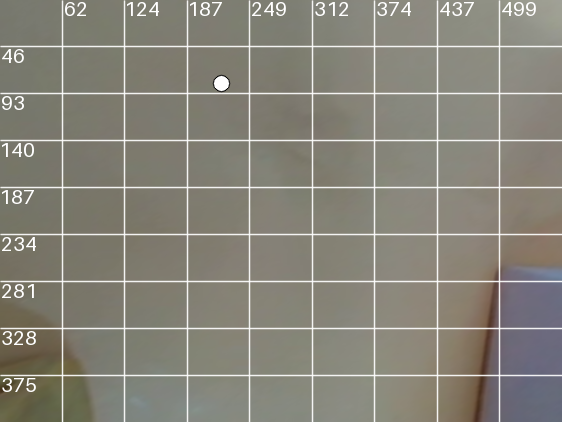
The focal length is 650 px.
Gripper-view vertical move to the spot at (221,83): Up.
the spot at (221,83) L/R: Left.
